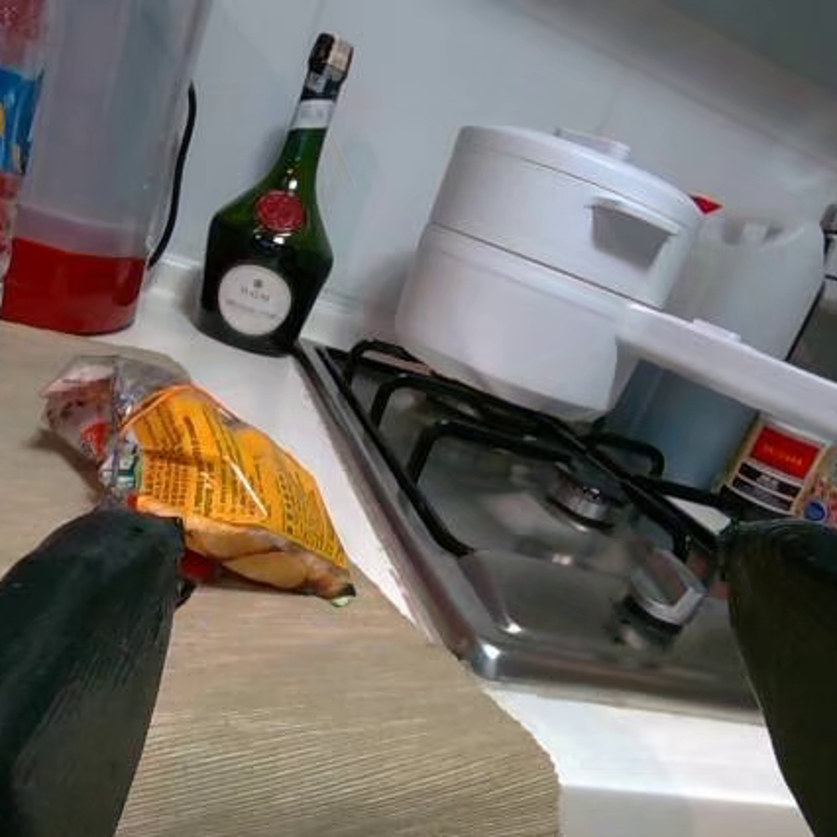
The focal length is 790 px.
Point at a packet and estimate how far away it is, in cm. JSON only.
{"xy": [173, 456], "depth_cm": 26.3}
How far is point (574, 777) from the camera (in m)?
0.243
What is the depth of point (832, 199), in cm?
84.7
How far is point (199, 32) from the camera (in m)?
0.520
